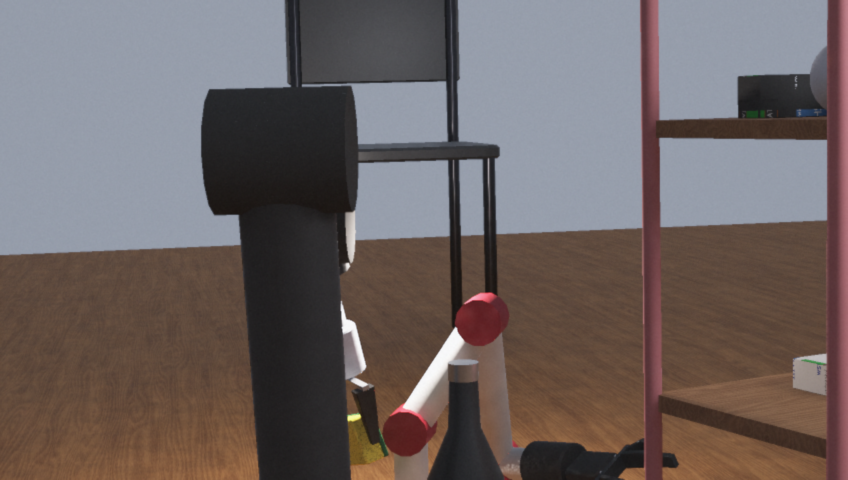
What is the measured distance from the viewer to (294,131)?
1.122 m

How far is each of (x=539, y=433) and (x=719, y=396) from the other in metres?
1.055

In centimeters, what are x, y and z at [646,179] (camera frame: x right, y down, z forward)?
(20.6, -5.6, 129.8)

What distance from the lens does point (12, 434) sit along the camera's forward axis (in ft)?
7.973

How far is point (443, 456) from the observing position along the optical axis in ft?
4.426

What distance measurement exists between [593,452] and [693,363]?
3.821ft

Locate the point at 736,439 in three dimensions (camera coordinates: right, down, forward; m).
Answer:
(0.505, 0.322, 2.265)

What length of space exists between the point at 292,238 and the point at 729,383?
47.5cm

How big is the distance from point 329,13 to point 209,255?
2.180 metres

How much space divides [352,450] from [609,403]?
0.971 meters

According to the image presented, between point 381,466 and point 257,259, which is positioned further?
point 381,466

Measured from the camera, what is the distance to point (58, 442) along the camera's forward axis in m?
2.362

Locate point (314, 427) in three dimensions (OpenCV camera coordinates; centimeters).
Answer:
(-9.4, 16.2, 121.0)

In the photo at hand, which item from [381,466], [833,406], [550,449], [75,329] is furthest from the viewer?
[75,329]

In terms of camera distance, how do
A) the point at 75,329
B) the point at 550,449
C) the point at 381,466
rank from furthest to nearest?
the point at 75,329 → the point at 381,466 → the point at 550,449

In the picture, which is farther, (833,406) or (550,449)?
(550,449)

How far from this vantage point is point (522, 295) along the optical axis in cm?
402.8

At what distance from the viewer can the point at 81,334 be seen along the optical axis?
11.536ft

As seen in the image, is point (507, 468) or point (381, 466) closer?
point (507, 468)

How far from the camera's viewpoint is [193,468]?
85.33 inches

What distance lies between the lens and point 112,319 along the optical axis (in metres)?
3.759

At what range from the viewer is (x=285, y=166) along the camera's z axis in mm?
1124

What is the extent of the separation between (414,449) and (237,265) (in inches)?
130.51
